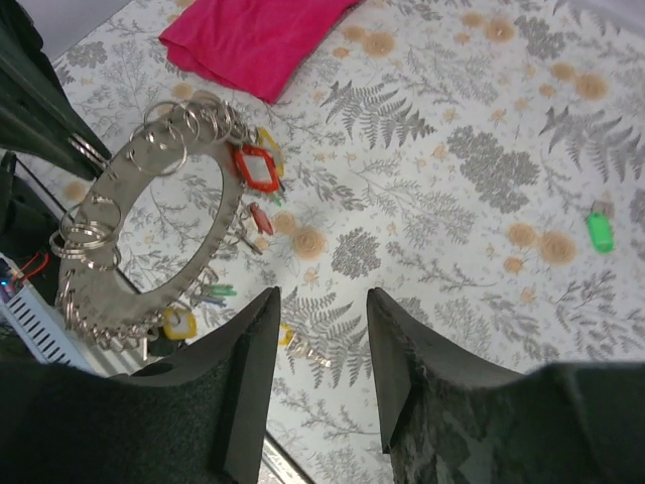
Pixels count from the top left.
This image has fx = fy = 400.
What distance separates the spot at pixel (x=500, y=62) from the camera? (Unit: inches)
From the lens, the spot at pixel (x=500, y=62) is about 21.2 in away.
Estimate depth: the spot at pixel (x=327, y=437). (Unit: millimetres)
The spot at pixel (x=327, y=437) lies at roughly 408 mm from the camera.
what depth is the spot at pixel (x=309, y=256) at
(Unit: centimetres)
Measured from the camera, the spot at pixel (x=309, y=256) is 47.1 cm away.
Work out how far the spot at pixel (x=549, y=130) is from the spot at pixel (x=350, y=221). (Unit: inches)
The direct distance between the spot at pixel (x=549, y=130) and the spot at pixel (x=350, y=221) works out to 11.2 in.
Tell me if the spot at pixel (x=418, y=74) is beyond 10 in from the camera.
Yes.
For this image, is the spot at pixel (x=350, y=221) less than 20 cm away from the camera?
No.
